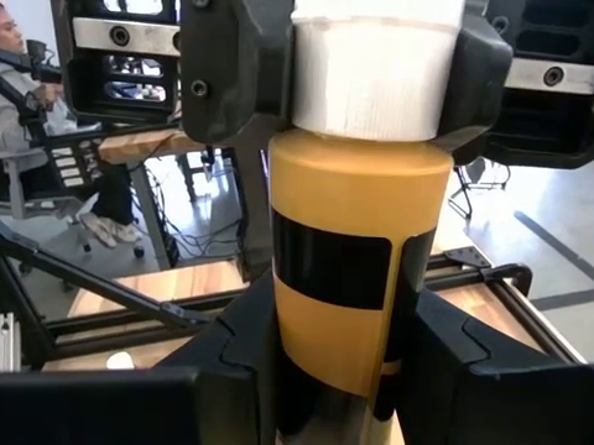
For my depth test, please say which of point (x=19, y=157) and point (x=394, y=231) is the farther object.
point (x=19, y=157)

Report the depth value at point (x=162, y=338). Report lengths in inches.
25

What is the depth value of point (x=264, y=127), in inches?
3

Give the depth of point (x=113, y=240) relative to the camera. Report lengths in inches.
87

